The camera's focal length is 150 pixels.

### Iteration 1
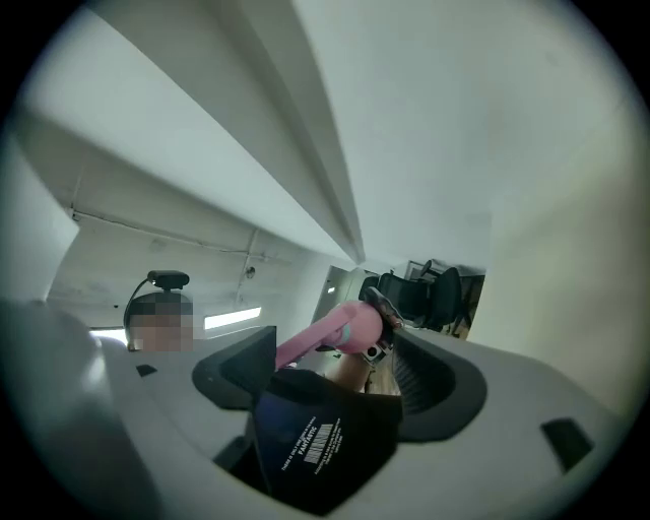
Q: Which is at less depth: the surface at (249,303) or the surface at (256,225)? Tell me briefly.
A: Looks like the surface at (256,225).
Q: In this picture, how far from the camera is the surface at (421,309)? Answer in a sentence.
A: The depth is 1.33m.
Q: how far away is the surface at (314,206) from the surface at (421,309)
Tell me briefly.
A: Close to 1.38m.
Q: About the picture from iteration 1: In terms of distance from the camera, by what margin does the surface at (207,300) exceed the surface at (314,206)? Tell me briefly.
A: Around 1.35m, I think.
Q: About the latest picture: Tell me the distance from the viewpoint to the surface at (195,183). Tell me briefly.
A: 0.69m or so.

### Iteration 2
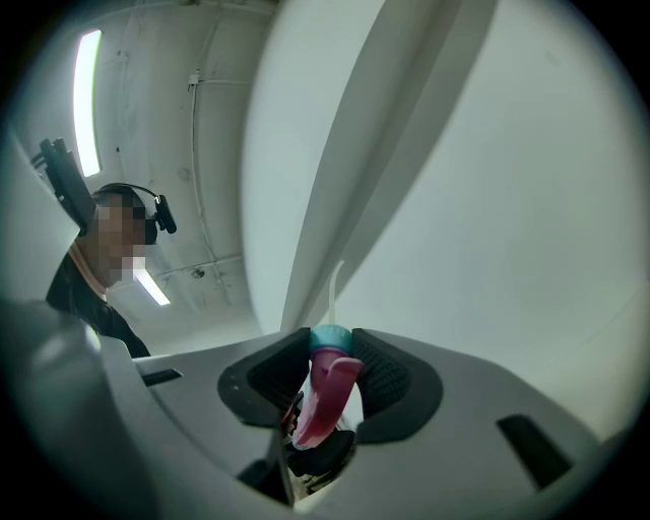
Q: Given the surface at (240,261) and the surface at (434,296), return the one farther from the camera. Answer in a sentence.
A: The surface at (240,261) is further.
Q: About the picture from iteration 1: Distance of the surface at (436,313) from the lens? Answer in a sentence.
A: Its depth is about 1.15m.
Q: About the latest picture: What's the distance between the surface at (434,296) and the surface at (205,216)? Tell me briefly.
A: About 2.34m.
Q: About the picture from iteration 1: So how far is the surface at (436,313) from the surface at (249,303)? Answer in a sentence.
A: I get 3.23m.
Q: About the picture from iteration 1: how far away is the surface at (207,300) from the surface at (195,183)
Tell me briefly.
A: Looks like 2.14m.
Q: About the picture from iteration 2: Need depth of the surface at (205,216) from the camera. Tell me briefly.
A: Close to 1.62m.
